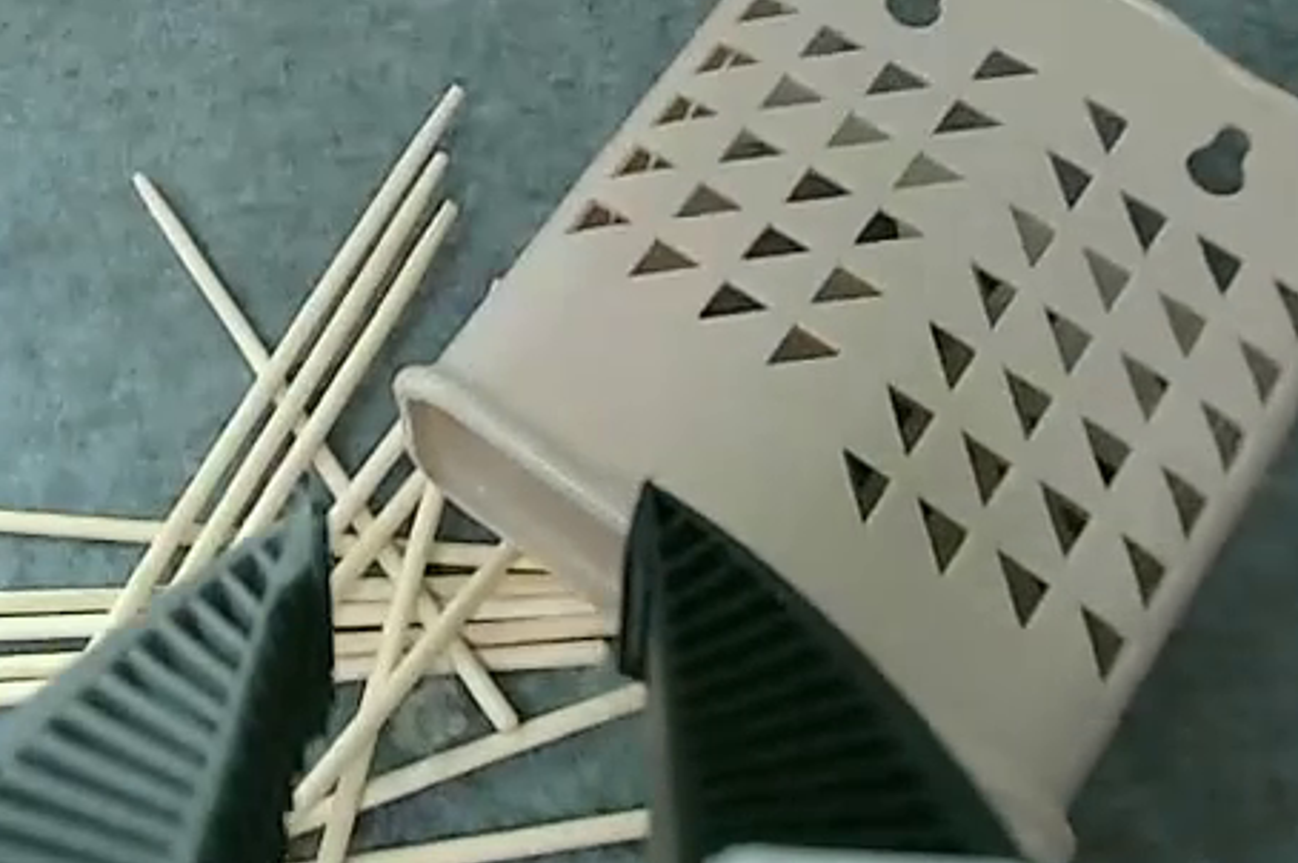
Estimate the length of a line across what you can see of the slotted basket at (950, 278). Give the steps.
Physical size ≈ 13.6 cm
Edge pixels: (602, 153), (1240, 511)
Size in pixels = √((1240 - 602)² + (511 - 153)²) = 732 px
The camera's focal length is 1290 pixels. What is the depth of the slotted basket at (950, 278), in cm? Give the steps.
Distance from the camera = focal length · physical size / size in pixels = 1290 · 13.6 / 732 = 24.0 cm
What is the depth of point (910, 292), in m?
0.252
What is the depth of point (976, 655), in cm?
22.2
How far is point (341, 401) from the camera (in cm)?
33.8
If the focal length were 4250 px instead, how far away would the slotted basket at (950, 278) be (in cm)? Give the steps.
Distance from the camera = focal length · physical size / size in pixels = 4250 · 13.6 / 732 = 79.0 cm
